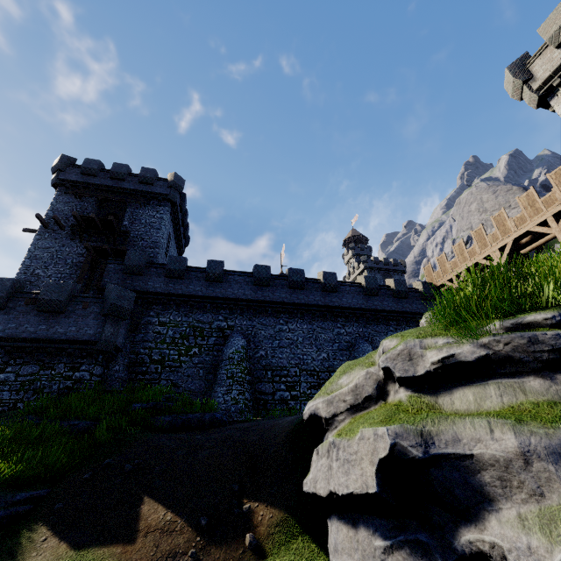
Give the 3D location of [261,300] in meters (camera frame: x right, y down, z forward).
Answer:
(-1.53, 1.60, 22.72)

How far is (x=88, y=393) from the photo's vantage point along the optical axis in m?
14.1

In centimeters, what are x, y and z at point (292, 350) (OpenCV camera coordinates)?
(93, 545, 2195)

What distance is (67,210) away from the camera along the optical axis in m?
25.0

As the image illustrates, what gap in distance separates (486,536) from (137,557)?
7.36 metres

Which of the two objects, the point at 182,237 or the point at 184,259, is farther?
the point at 182,237

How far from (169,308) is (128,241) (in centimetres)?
844

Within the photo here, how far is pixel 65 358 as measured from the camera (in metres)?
15.9

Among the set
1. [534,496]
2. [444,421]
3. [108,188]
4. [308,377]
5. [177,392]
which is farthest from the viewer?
[108,188]

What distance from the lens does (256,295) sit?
75.0ft

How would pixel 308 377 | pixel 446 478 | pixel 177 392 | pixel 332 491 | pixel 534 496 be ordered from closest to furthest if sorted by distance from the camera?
pixel 534 496, pixel 446 478, pixel 332 491, pixel 177 392, pixel 308 377

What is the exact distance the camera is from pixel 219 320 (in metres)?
21.8

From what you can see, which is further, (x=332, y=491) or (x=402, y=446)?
(x=332, y=491)

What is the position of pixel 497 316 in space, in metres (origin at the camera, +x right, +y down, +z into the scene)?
(3.57, 0.58, 4.62)

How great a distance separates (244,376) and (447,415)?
1646cm

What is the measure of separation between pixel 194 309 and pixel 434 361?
19308 millimetres

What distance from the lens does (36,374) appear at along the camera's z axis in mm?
15234

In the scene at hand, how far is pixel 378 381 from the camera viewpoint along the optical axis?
5.71 metres

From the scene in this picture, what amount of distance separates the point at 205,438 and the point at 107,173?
88.2 ft

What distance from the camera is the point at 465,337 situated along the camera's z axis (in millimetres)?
4547

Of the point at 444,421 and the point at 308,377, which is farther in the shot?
the point at 308,377

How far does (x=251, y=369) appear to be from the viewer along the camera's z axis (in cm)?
2059

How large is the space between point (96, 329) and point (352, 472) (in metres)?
17.0
